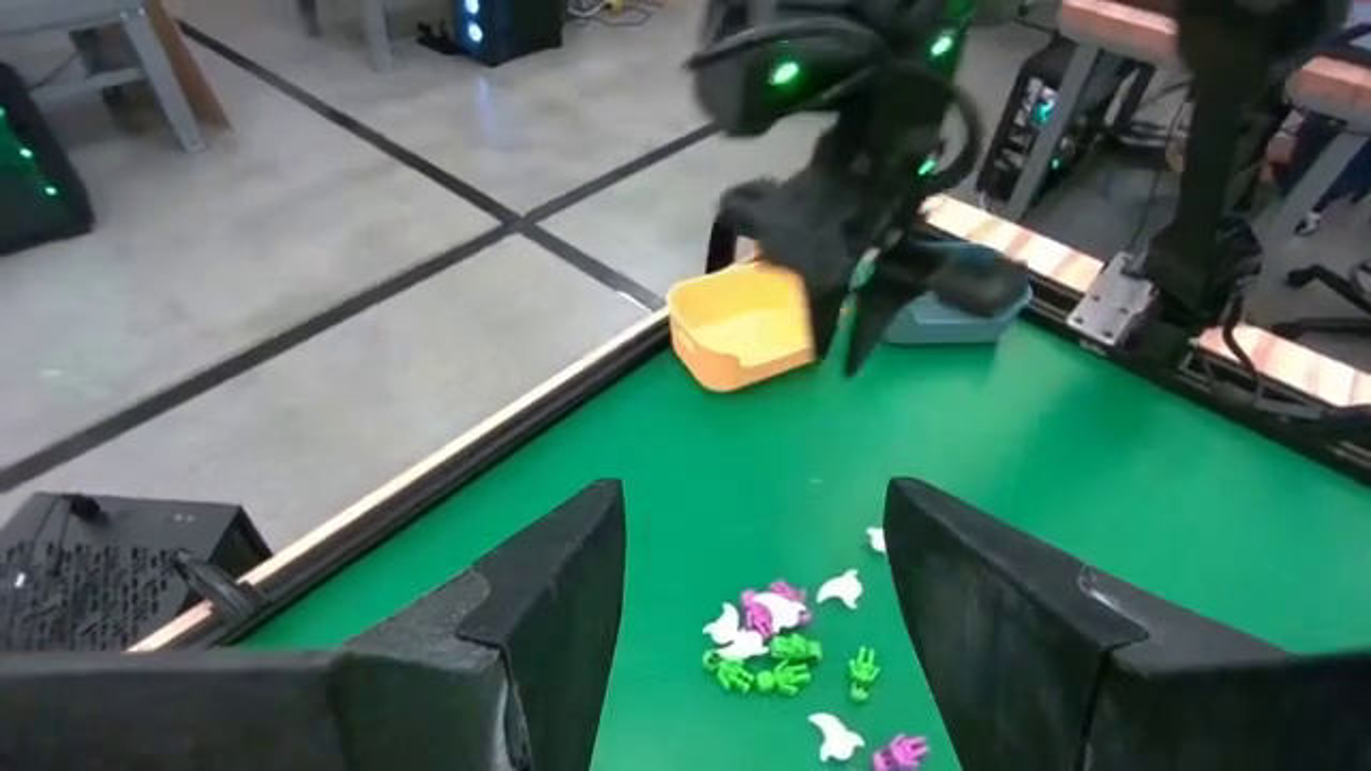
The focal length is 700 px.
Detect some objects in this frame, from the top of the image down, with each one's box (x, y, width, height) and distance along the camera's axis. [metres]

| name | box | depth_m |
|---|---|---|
| black computer tower | [975, 34, 180, 169] | 2.747 |
| yellow plastic bin | [666, 261, 148, 131] | 0.701 |
| black computer tower | [0, 493, 272, 160] | 0.786 |
| white plastic toy | [816, 570, 47, 40] | 0.506 |
| pink hand toy | [741, 591, 32, 47] | 0.479 |
| white plastic toy | [752, 591, 56, 43] | 0.481 |
| white plastic toy | [703, 602, 36, 43] | 0.477 |
| white plastic toy | [718, 630, 51, 30] | 0.467 |
| green hand toy | [769, 634, 54, 28] | 0.462 |
| green hand toy | [848, 647, 32, 55] | 0.458 |
| green hand toy | [703, 651, 53, 43] | 0.452 |
| green hand toy | [756, 662, 54, 34] | 0.451 |

